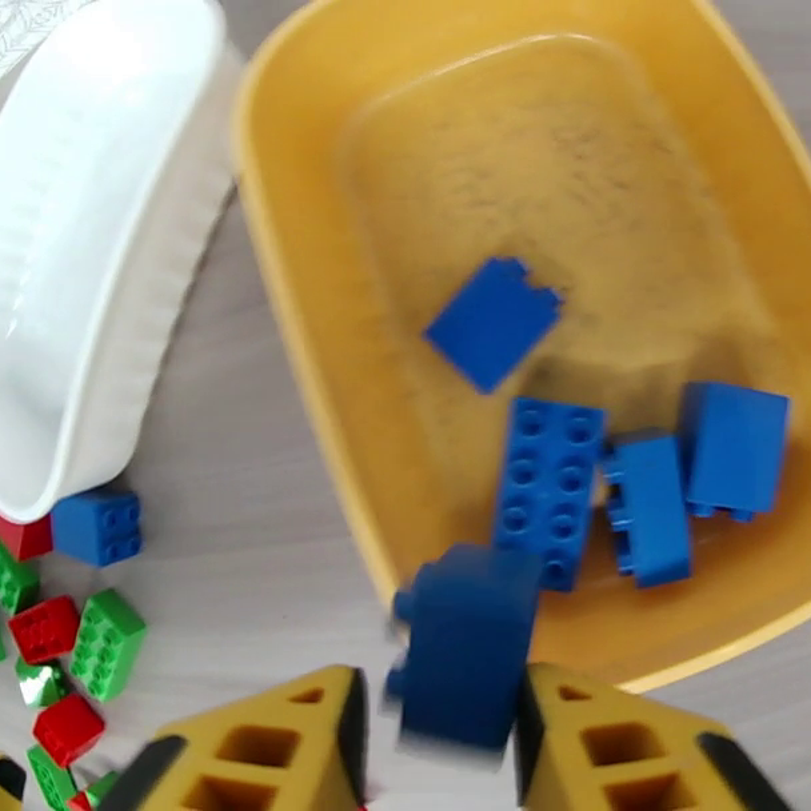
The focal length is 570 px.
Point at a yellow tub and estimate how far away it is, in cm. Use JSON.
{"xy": [607, 142], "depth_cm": 19.4}
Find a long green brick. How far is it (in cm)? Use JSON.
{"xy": [111, 638], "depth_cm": 22.6}
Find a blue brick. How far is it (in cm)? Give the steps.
Pixel: (555, 438)
Endpoints: (499, 487), (590, 501)
Span in pixels = √((590 − 499)² + (501 − 487)²) = 92 px
Physical span ≈ 3.0 cm
Depth = focal length × physical span ÷ span in pixels = 570 × 3.0 ÷ 92 = 18.6 cm
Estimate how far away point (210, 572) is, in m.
0.234
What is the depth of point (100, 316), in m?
0.169
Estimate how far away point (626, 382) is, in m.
0.196
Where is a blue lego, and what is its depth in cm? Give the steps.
Pixel: (499, 316)
Endpoints: (454, 365), (528, 284)
Span in pixels = √((528 − 454)² + (365 − 284)²) = 110 px
Physical span ≈ 3.8 cm
Depth = focal length × physical span ÷ span in pixels = 570 × 3.8 ÷ 110 = 19.7 cm
